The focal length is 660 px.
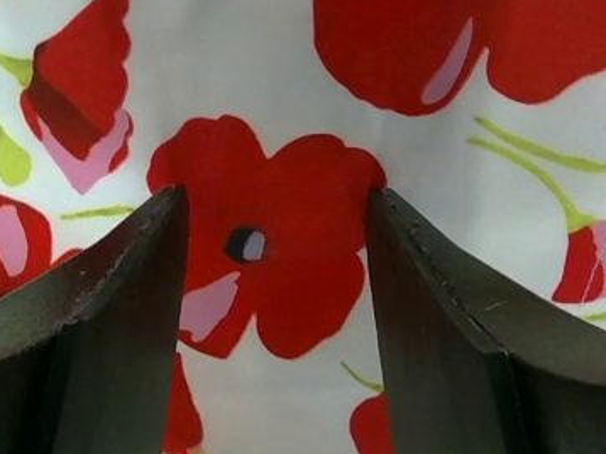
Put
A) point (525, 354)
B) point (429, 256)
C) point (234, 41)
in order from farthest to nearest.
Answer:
1. point (234, 41)
2. point (429, 256)
3. point (525, 354)

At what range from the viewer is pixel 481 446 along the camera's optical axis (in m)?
0.07

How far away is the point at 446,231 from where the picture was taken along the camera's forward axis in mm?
140

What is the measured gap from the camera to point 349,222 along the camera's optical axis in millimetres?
142

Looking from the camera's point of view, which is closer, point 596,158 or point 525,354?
point 525,354

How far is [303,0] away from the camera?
0.13 meters

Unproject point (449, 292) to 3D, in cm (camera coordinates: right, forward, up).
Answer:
(1.9, 8.9, -0.9)

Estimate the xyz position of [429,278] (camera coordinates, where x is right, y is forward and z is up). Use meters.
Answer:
(0.017, 0.093, -0.007)

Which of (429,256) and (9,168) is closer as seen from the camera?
(429,256)

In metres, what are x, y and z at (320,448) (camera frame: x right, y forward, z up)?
(0.004, 0.171, -0.056)

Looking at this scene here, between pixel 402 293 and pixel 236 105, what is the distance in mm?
55

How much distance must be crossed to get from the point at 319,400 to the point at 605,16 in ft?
0.34

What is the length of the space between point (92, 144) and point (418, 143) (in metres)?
0.07

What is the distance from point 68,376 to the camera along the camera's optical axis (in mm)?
69

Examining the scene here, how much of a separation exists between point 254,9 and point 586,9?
0.200 ft

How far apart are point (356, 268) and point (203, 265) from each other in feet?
0.11

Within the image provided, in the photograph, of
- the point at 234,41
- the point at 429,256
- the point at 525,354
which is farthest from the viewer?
the point at 234,41

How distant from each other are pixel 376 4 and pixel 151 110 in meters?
0.05

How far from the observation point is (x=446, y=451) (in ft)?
0.27

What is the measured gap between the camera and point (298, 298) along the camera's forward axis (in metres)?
0.15

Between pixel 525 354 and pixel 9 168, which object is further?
pixel 9 168

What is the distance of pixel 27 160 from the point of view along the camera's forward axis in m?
0.15

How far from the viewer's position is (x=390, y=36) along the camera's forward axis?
0.12 metres
